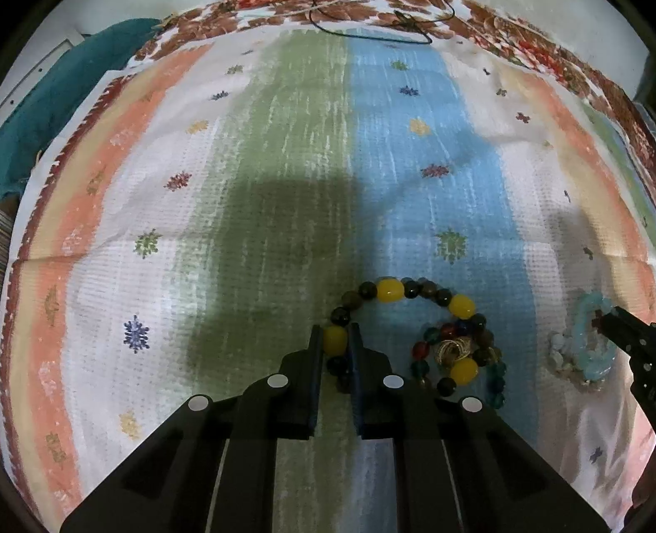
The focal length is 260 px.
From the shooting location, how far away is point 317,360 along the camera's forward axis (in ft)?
0.30

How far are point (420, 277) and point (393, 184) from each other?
63 millimetres

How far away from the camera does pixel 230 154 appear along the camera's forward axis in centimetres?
16.9

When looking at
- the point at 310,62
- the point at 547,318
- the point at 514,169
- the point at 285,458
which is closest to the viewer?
the point at 285,458

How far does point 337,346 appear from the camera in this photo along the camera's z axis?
0.12 meters

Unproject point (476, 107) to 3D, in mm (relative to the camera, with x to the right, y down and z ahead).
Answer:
(153, -166, 195)

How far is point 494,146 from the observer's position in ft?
0.56

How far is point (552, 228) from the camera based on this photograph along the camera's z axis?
14.0cm

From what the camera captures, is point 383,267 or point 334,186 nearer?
point 383,267

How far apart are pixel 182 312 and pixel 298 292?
0.07 m

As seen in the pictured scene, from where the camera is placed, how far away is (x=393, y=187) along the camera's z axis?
15.5 cm

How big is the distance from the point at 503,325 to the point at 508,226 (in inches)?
2.69

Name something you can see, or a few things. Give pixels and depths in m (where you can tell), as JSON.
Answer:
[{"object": "striped cloth", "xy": [287, 204], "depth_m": 0.152}, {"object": "teal cloth", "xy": [46, 100]}, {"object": "thin dark cord", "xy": [372, 39]}]

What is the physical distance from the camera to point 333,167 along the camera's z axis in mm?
162

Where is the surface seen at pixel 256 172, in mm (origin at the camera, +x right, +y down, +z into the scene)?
(-48, -63, 161)

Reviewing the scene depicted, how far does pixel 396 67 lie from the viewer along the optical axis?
0.724 feet

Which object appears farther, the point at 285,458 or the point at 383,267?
the point at 383,267

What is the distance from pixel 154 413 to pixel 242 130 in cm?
20.9
